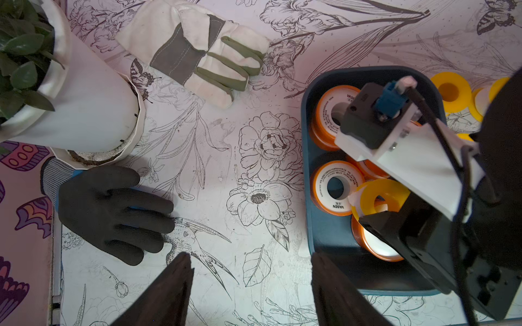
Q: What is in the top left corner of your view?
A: A green plant in a white pot
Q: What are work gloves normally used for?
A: They protect a person's hands from cuts, scrapes and dirt while working.
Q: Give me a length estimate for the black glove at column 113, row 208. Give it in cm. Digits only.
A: 17.6
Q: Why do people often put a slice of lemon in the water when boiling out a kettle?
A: The acid in the lemon helps dissolve the limescale that builds up inside.
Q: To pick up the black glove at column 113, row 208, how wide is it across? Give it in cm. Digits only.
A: 11.7
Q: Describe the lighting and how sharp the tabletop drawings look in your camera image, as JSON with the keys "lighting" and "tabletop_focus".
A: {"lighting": "somewhat dim", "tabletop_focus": "fairly sharp"}
